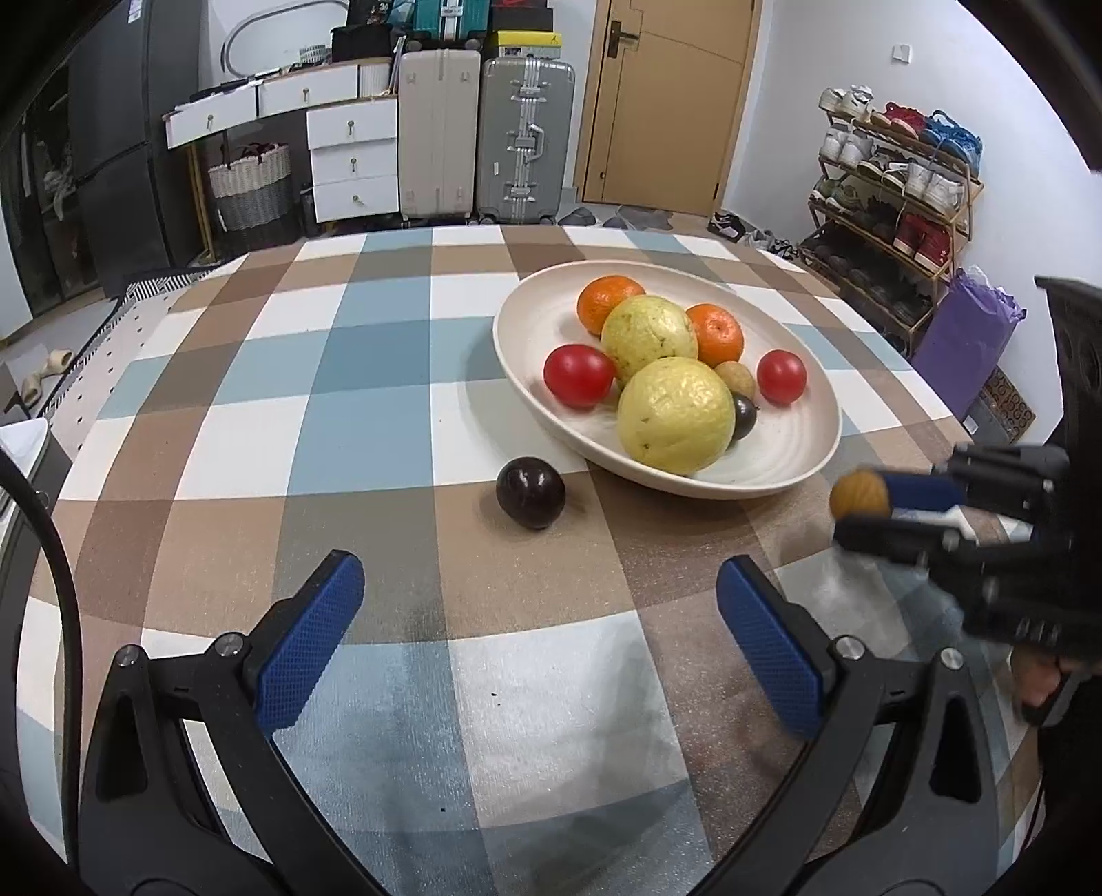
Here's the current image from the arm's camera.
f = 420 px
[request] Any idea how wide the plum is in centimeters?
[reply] 3.1 cm
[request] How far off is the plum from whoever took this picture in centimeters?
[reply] 17.0 cm
